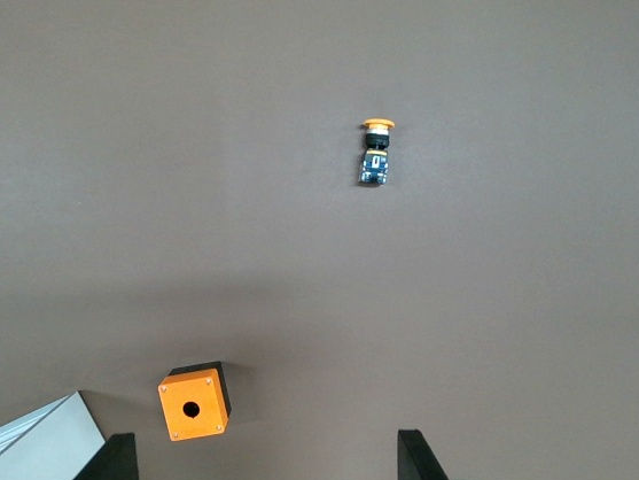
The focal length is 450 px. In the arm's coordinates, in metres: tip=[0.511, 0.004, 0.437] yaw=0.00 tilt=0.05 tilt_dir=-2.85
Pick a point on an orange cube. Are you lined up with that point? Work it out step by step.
Orange cube: at (193, 404)
Spot straight below the gripper: (299, 279)
Offset right in the image ~ -0.139 m
Offset up in the image ~ -0.157 m
Image right, in the arm's axes = (cos(yaw), sin(yaw)) = (cos(0.00), sin(0.00)) = (1.000, 0.000)
Image up, in the arm's axes = (-sin(yaw), cos(yaw)) = (0.000, 1.000)
Move = offset right * image right + offset up * image up = -0.139 * (1.000, 0.000) + (-0.157) * (0.000, 1.000) = (-0.139, -0.157) m
Target = tip + move = (0.511, 0.004) + (-0.139, -0.157) = (0.372, -0.153) m
Distance to move = sqrt((-0.139)**2 + (-0.157)**2) = 0.210 m
Lined up (within 0.02 m)? 0.210 >= 0.02, so no
